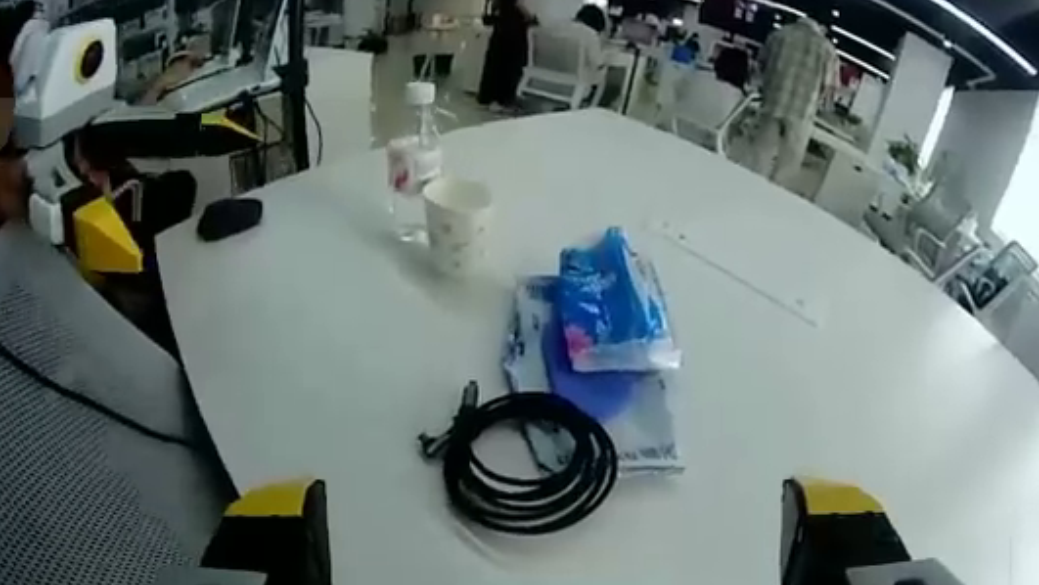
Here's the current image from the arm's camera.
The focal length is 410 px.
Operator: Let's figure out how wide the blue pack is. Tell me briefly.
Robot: For the blue pack, the width is 0.092 m.
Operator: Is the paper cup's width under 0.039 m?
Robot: no
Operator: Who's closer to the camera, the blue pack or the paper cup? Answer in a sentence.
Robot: When the blue pack and the paper cup are compared by distance to the camera, the closer is the blue pack.
